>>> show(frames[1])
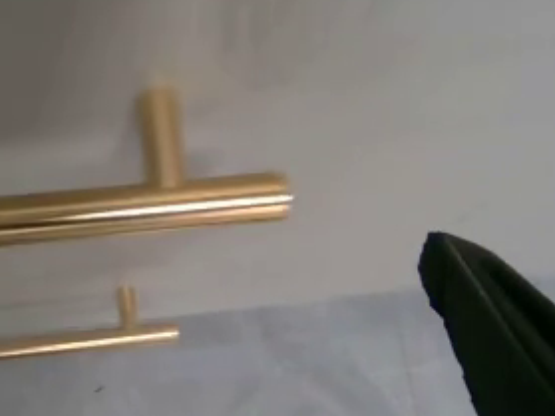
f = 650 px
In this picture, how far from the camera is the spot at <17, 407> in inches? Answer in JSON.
{"result_in": 20.6}
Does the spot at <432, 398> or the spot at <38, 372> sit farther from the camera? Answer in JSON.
{"result": "spot at <432, 398>"}
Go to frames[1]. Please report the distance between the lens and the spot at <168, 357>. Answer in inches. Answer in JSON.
{"result_in": 22.8}
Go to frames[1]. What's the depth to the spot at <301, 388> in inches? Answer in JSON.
{"result_in": 23.8}
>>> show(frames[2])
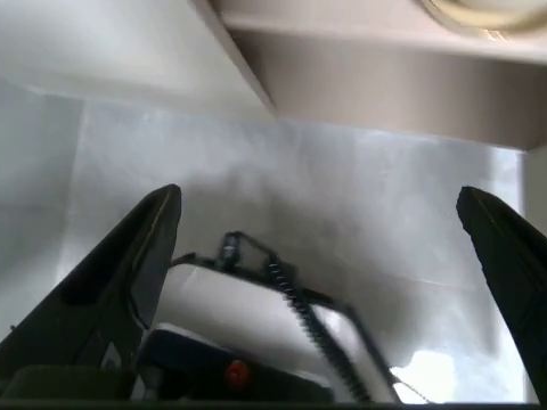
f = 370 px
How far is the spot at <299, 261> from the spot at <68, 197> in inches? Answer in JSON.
{"result_in": 20.2}
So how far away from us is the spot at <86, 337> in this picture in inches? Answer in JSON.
{"result_in": 3.0}
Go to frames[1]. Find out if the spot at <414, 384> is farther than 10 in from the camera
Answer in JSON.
{"result": true}
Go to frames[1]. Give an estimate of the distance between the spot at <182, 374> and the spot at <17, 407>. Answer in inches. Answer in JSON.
{"result_in": 5.9}
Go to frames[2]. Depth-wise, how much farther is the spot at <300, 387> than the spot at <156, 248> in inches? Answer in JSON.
{"result_in": 15.0}
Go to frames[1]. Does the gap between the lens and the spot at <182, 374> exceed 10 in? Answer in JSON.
{"result": true}
